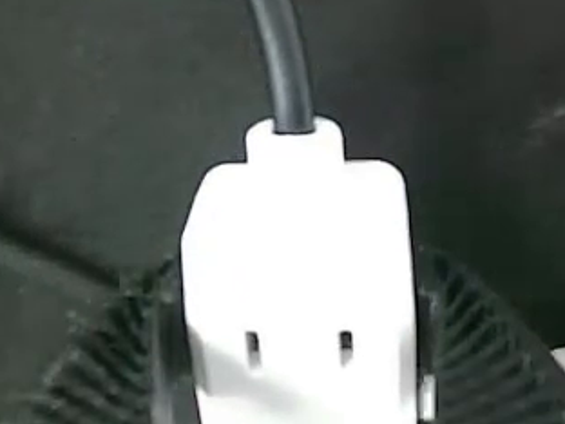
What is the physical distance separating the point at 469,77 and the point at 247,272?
57 millimetres

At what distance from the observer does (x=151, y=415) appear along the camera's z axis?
0.099 metres

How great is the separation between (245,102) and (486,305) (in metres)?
0.054

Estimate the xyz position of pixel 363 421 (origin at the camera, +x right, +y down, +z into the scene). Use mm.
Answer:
(11, 28, 113)

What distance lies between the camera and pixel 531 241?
15.0 centimetres

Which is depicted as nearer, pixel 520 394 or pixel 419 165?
pixel 520 394

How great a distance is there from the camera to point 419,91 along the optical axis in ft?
0.464

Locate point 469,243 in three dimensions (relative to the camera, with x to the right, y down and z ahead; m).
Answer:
(0.035, 0.006, 0.151)

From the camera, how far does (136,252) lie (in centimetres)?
14.9

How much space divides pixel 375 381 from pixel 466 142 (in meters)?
0.052

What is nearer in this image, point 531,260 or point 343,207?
point 343,207

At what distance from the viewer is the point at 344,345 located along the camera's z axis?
113 millimetres

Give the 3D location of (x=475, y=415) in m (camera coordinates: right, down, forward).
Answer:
(0.023, 0.024, 0.096)

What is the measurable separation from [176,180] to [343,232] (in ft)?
0.148

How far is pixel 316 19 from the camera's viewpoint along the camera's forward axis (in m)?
0.137

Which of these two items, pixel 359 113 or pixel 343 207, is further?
pixel 359 113

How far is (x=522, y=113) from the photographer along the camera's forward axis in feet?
0.464

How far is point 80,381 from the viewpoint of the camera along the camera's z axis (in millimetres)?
103

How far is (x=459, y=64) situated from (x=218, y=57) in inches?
1.63

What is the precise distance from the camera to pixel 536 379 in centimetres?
10.1

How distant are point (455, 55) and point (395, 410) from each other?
0.062m
